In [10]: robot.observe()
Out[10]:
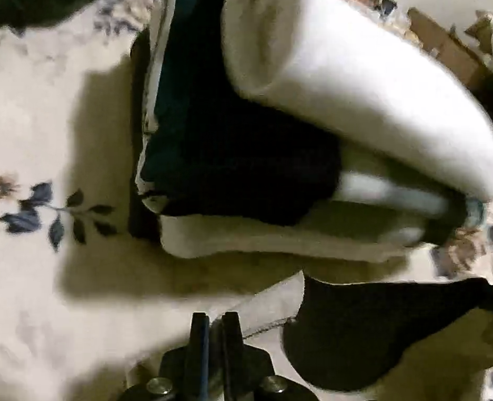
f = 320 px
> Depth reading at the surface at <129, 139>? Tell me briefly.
Close to 26.3 centimeters.
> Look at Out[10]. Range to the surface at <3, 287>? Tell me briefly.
15.3 centimeters, roughly.
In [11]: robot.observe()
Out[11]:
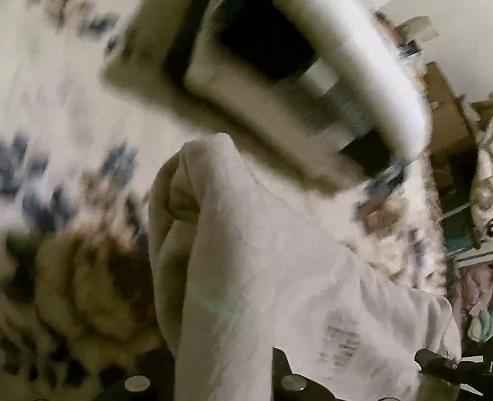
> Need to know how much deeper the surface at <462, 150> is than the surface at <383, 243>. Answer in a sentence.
The surface at <462, 150> is 123.7 centimeters farther back.
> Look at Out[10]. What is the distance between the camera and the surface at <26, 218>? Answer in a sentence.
Its depth is about 18.6 centimeters.
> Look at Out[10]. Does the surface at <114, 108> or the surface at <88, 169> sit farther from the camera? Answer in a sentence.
The surface at <114, 108> is the farther one.
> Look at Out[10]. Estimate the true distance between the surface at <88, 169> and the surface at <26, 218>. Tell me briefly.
Estimated: 6.2 centimeters.
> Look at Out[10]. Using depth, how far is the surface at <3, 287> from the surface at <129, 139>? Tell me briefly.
Around 16.0 centimeters, point to point.
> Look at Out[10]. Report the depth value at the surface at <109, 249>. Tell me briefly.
20.1 centimeters.
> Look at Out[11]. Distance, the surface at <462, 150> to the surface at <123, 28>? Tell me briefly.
Roughly 210.5 centimeters in a straight line.
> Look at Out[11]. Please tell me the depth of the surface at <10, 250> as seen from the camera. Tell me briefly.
16.1 centimeters or so.
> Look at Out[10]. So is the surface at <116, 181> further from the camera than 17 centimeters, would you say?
Yep
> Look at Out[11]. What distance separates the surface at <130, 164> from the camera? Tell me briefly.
23.7 centimeters, roughly.
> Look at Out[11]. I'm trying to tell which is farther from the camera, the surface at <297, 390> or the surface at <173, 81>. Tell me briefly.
Farther: the surface at <173, 81>
